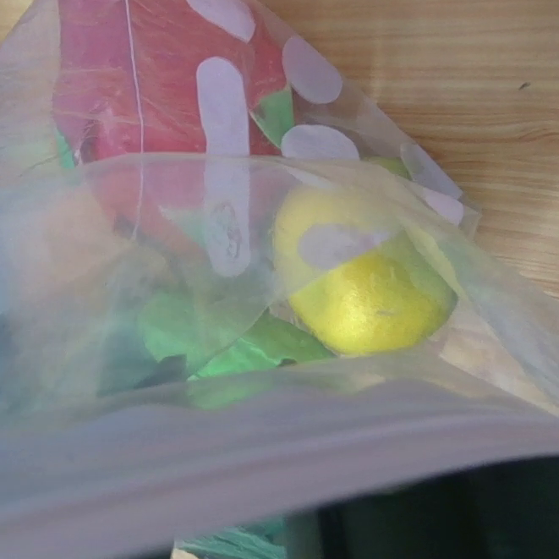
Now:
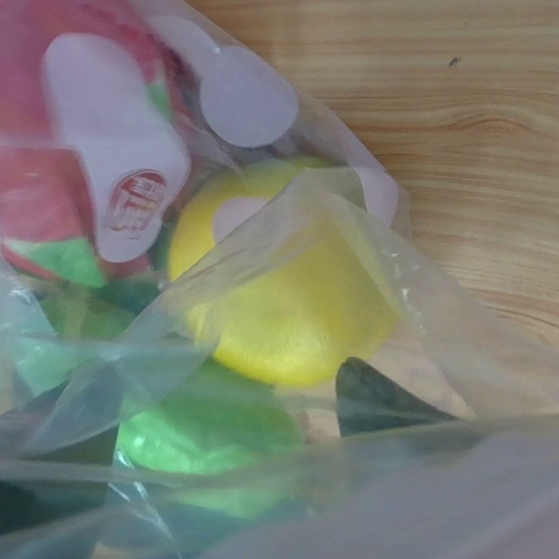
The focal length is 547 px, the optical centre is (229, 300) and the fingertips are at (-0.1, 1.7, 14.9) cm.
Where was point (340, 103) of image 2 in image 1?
[426, 118]
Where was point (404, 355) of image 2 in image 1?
[466, 338]
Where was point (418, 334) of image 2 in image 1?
[481, 320]
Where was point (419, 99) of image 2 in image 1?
[492, 116]
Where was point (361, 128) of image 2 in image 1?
[442, 138]
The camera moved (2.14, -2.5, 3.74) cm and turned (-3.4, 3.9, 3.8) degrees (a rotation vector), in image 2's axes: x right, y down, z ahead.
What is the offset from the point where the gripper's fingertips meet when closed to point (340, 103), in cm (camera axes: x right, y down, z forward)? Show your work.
Same point in image 1: (426, 118)
Lens distortion: small
Without the rotation = (426, 118) rotated by (3.4, -3.9, -3.8) degrees = (375, 74)
Parallax in x = 375 - 340 = 35 px
Pixels from centre = 375 - 229 = 146 px
Depth = (focal length · move right - pixels from centre · move ahead) / parallax = (547 · 2.14 - 146 · 3.74) / 35 = (1170.58 - 546.04) / 35 = 624.54 / 35 = 17.8 cm
Right of the camera = (x - centre x) · depth / focal length = (340 - 229) · 17.8 / 547 = 3.6 cm
Down from the camera = (y - centre y) · depth / focal length = (103 - 300) · 17.8 / 547 = -6.4 cm
From the fingertips = (right, down, depth) - fingertips = (3.6, -6.4, 17.8) - (-0.1, 1.7, 14.9) = (3.7, -8.1, 2.9) cm
Between the fingers? no
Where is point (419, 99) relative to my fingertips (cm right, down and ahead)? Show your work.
Same point in image 1: (492, 116)
Lens distortion: small
Without the rotation = (492, 116) rotated by (3.4, -3.9, -3.8) degrees = (439, 69)
Parallax in y = 69 - 99 = -30 px
Pixels from centre = 69 - 300 = -231 px
Depth = (focal length · move down - pixels from centre · move ahead) / parallax = (547 · (-2.5) - (-231) · 3.74) / (-30) = (-1367.5 - (-863.94)) / (-30) = -503.56 / (-30) = 16.8 cm
Right of the camera = (x - centre x) · depth / focal length = (419 - 229) · 16.8 / 547 = 5.8 cm
Down from the camera = (y - centre y) · depth / focal length = (99 - 300) · 16.8 / 547 = -6.2 cm
From the fingertips = (right, down, depth) - fingertips = (5.8, -6.2, 16.8) - (-0.1, 1.7, 14.9) = (5.9, -7.9, 1.9) cm
Between the fingers? no
